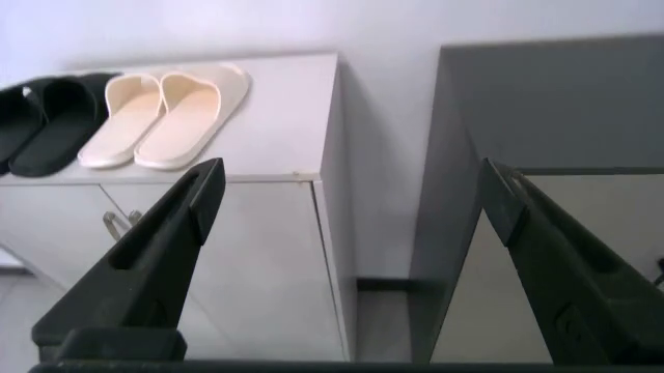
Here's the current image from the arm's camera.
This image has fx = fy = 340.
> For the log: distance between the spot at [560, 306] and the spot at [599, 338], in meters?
The distance separating the spot at [560, 306] and the spot at [599, 338] is roughly 0.013 m.
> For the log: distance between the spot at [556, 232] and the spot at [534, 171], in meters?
The distance separating the spot at [556, 232] and the spot at [534, 171] is roughly 0.352 m.
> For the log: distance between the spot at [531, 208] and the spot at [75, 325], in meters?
The distance separating the spot at [531, 208] and the spot at [75, 325] is roughly 0.111 m.
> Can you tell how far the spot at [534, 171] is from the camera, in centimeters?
The range from the camera to the spot at [534, 171] is 39.1 cm.
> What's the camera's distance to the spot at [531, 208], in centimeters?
In this image, the depth of the spot at [531, 208] is roughly 9.7 cm.
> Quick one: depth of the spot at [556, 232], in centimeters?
In camera coordinates, the spot at [556, 232] has a depth of 8.8 cm.
